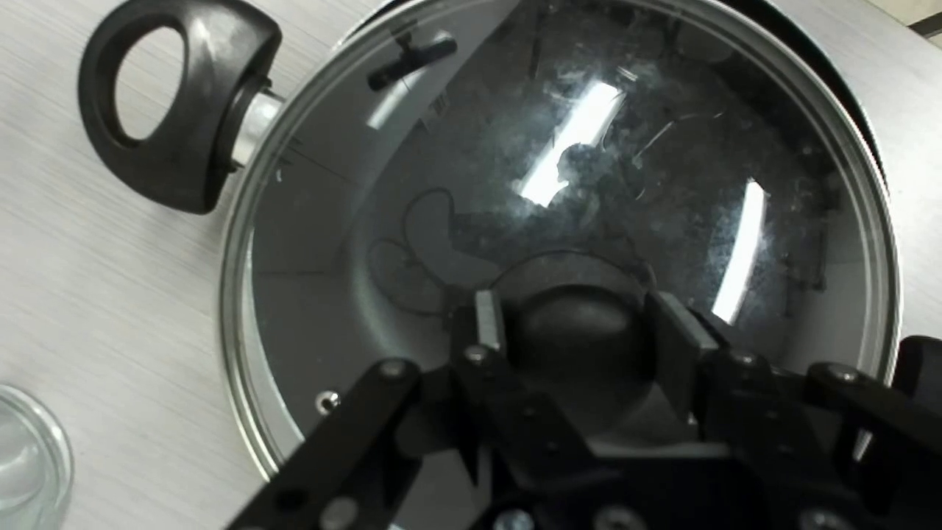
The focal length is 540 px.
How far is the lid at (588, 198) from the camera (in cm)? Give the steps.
Actual size ≈ 23.8 cm
Edge pixels: (226, 255), (869, 154)
Apparent size = √((869 - 226)² + (255 - 154)²) = 651 px
Depth = focal length × actual size / apparent size = 540 × 23.8 / 651 = 19.7 cm
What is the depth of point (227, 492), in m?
0.332
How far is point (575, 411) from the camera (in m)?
0.160
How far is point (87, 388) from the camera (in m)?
0.322
